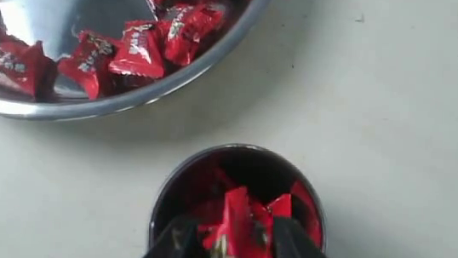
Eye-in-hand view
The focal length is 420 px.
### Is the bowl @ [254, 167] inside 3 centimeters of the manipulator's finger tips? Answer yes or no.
No.

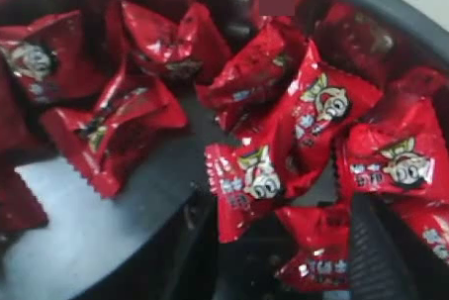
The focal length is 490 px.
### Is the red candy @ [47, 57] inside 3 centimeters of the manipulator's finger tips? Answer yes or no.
No.

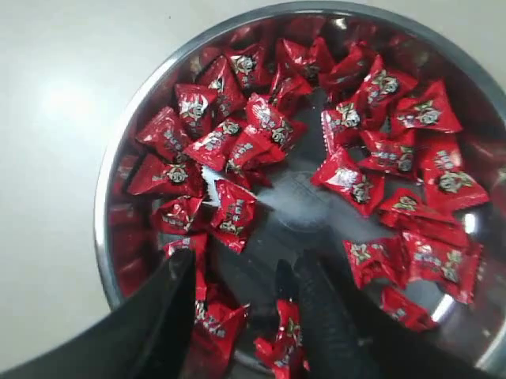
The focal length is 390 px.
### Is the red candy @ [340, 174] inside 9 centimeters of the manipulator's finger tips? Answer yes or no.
No.

